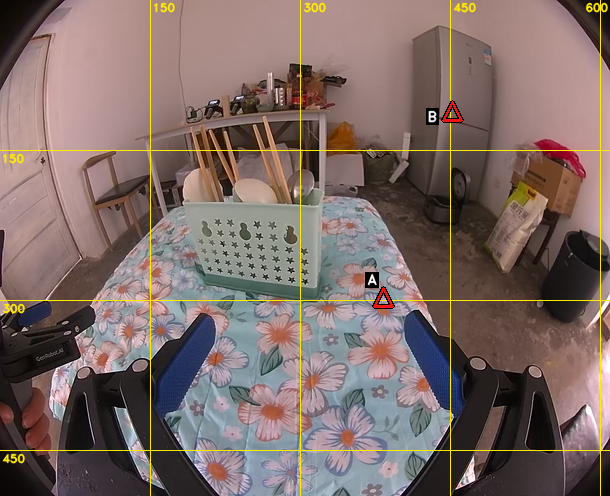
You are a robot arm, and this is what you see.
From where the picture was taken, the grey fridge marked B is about 140 cm away.
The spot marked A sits 31 cm from the camera.
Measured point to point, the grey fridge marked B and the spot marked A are 192 cm apart.
